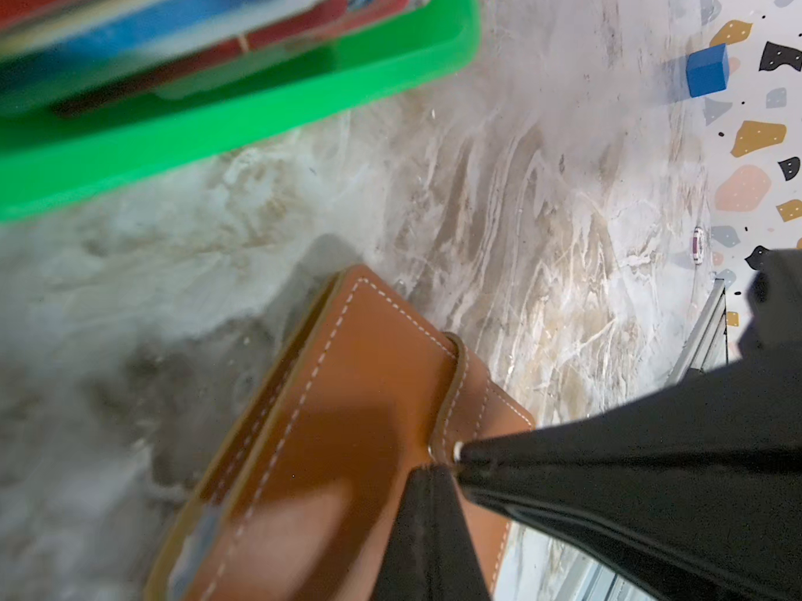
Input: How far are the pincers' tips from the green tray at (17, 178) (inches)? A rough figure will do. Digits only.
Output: 4
